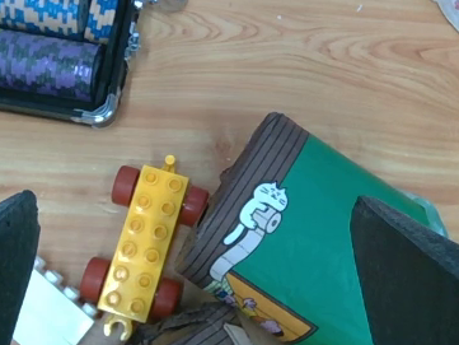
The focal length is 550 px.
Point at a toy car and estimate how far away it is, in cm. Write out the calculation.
Pixel: (127, 287)
Opposite edges: (119, 324), (174, 158)
Size in pixels = sqrt((174 - 119)^2 + (324 - 158)^2) = 175 px
Real size ≈ 11.2 cm
Depth = focal length * real size / size in pixels = 550 * 11.2 / 175 = 35.2 cm
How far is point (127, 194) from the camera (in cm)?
36.5
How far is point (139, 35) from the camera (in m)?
0.380
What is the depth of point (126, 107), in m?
0.401
